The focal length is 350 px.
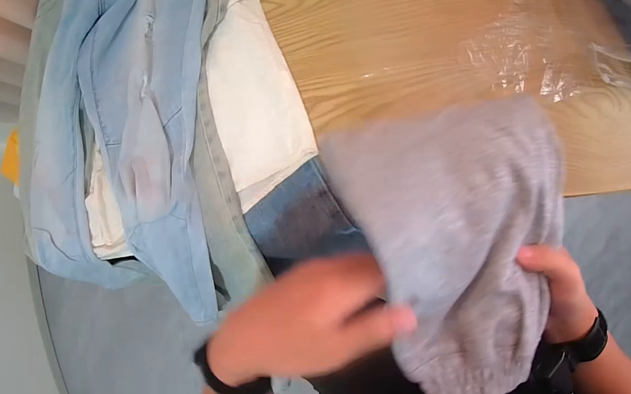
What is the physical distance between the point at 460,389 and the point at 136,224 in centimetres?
35.7

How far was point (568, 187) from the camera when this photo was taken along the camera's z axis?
28.8cm

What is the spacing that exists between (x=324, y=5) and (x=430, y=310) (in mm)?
344

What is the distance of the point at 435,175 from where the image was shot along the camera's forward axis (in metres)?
0.217

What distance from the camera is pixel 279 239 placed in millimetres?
363

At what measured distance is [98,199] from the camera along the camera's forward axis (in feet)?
1.363

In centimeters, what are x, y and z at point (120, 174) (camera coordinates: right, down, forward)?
(-23.0, -2.8, 36.7)

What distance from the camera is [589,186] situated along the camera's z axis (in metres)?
0.285

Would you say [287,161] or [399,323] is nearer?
[399,323]

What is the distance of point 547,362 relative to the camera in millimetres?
242

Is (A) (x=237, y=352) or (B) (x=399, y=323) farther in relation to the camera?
(A) (x=237, y=352)

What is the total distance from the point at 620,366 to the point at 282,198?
1.336 ft

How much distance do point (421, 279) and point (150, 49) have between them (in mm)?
425

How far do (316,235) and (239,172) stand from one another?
105 mm

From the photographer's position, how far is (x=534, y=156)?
221 millimetres

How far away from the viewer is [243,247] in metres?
0.374

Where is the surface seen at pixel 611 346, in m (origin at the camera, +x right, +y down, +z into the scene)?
(0.297, 0.154, 0.240)

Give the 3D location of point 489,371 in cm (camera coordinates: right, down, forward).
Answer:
(12.3, 12.8, 21.0)

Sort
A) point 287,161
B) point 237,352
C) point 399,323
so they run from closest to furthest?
point 399,323 < point 237,352 < point 287,161

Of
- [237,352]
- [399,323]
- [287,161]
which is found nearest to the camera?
[399,323]

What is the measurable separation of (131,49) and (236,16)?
5.96 inches

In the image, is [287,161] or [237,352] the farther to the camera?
[287,161]

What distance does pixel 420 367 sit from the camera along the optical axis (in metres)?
0.222
